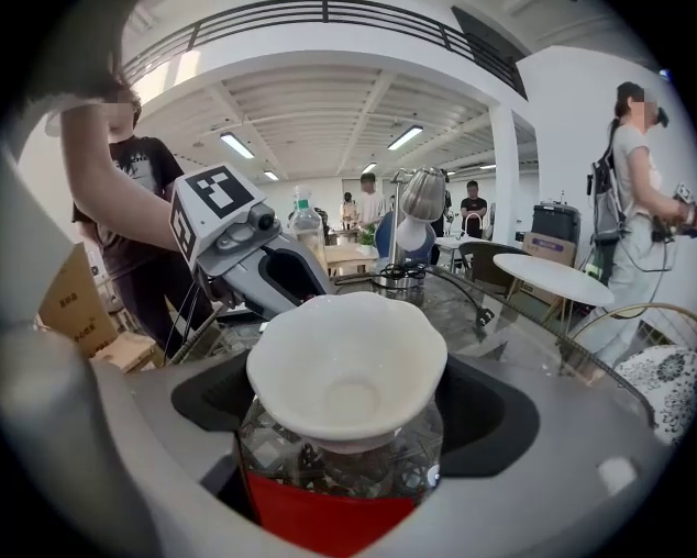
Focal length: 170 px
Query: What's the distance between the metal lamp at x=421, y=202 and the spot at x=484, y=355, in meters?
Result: 0.223 m.
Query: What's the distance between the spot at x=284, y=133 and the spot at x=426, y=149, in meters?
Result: 3.169 m.
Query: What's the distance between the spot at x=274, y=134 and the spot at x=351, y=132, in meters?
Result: 1.543 m.
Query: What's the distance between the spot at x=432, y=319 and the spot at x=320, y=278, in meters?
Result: 0.216 m.
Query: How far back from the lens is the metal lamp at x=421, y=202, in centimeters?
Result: 18.1 cm.
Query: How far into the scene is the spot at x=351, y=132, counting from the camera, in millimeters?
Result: 2690 mm.
